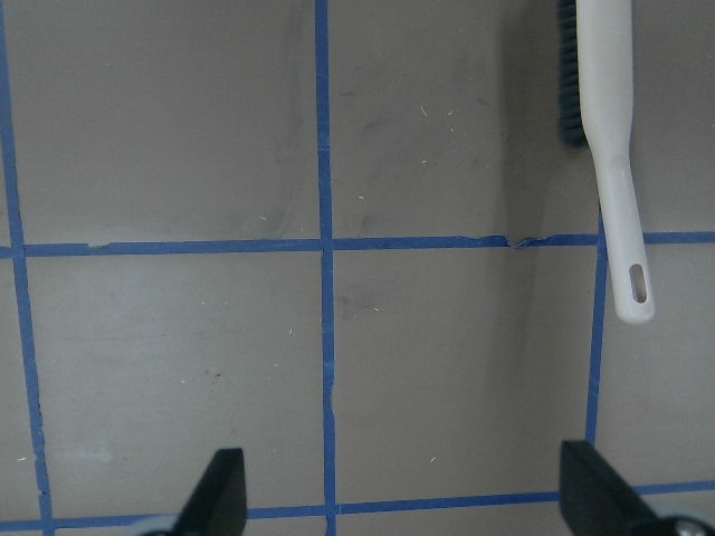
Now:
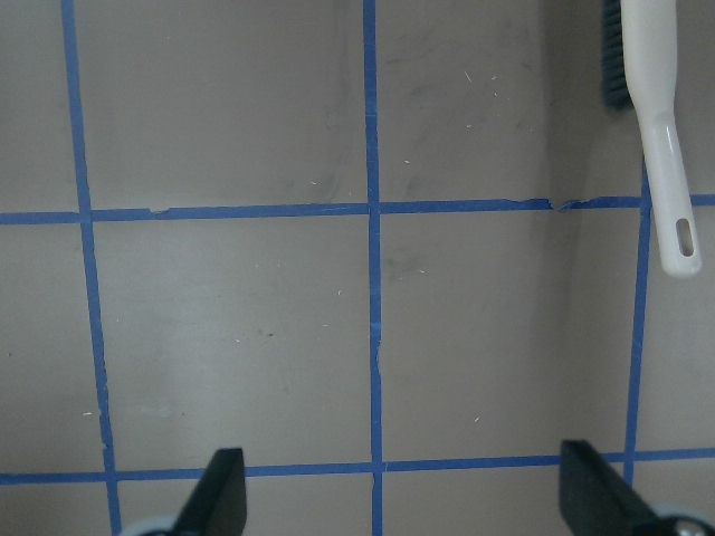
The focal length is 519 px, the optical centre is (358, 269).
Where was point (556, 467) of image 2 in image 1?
[512, 506]
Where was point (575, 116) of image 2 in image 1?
[532, 153]
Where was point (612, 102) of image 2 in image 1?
[569, 140]
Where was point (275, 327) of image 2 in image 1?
[223, 367]
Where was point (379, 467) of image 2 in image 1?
[332, 509]
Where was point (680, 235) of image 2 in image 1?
[634, 280]
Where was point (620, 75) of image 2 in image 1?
[576, 114]
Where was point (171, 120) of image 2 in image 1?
[111, 150]
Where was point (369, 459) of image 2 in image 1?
[322, 502]
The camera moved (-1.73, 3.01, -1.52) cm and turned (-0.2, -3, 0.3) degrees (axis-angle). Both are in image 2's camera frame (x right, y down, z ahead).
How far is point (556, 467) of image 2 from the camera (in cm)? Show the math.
In image 1: (512, 506)
Lens distortion: small
With the camera's turn undone = (512, 506) rotated by (0.2, 3, -0.3) degrees = (543, 507)
Disparity in y = 507 − 467 = 40 px
Pixels from centre = 507 − 269 = 238 px
Depth = (focal length × move down − pixels from centre × move ahead) / disparity = (519 × 3.01 − 238 × (-1.52)) / 40 = (1562.19 − (-361.76)) / 40 = 1923.95 / 40 = 48.1 cm
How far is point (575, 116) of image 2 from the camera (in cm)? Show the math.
In image 1: (532, 153)
Lens distortion: small
With the camera's turn undone = (532, 153) rotated by (0.2, 3, -0.3) degrees = (562, 148)
Disparity in y = 148 − 116 = 32 px
Pixels from centre = 148 − 269 = -121 px
Depth = (focal length × move down − pixels from centre × move ahead) / disparity = (519 × 3.01 − (-121) × (-1.52)) / 32 = (1562.19 − 183.92) / 32 = 1378.27 / 32 = 43.1 cm
